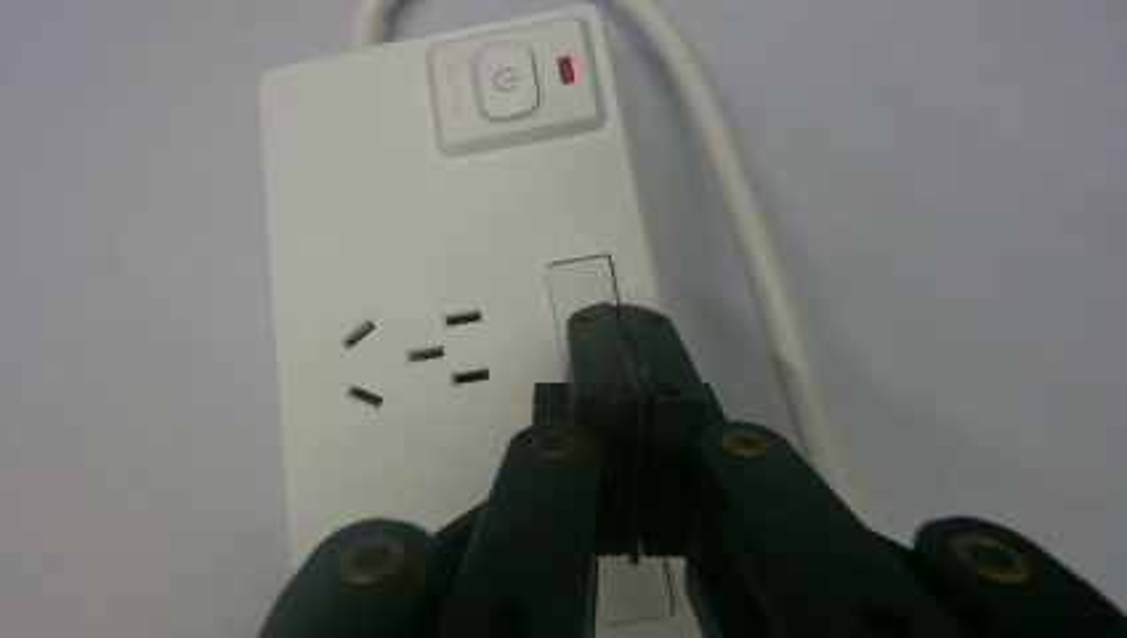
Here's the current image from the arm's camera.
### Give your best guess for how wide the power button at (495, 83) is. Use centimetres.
1.4cm

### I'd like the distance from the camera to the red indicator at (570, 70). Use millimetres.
129mm

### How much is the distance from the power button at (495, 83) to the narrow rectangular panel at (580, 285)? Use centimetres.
5.0cm

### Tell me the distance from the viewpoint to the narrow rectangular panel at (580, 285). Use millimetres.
122mm

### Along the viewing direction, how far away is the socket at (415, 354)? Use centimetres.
12.3cm

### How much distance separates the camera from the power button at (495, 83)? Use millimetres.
129mm

